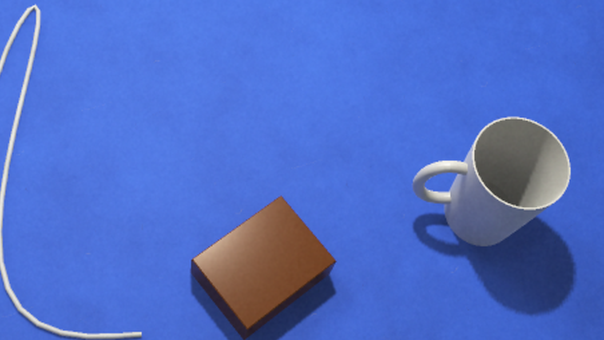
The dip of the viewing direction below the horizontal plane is 64 deg.
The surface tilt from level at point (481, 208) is 86 deg.
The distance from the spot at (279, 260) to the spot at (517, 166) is 22.0 centimeters.
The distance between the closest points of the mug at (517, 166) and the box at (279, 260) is 8.8 centimeters.
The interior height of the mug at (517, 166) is 10.2 centimeters.
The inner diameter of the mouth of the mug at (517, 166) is 7.5 centimeters.
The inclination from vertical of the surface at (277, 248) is 90 deg.
